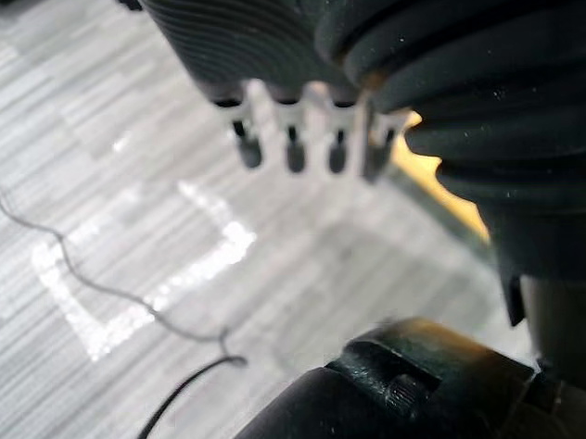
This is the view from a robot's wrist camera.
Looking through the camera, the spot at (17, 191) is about 0.772 meters away.
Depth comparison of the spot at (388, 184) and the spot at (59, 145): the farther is the spot at (59, 145).
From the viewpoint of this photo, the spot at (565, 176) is 0.066 meters away.
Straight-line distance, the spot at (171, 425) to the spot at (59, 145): 0.780 meters.
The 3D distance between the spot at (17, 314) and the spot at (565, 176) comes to 0.931 meters.
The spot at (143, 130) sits 0.800 meters from the camera.
